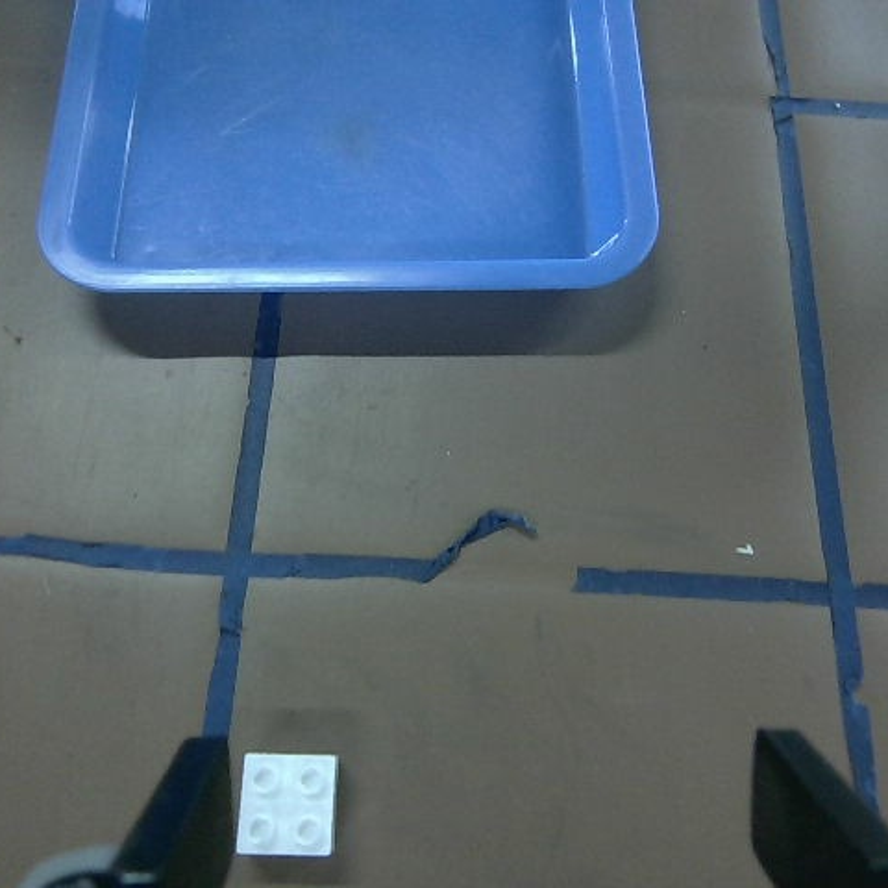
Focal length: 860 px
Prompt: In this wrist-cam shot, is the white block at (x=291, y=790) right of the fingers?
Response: nope

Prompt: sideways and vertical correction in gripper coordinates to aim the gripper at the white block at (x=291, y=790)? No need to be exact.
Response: left 2 in and down 3 in

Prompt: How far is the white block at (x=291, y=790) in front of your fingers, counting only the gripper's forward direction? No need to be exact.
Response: approximately 5 in

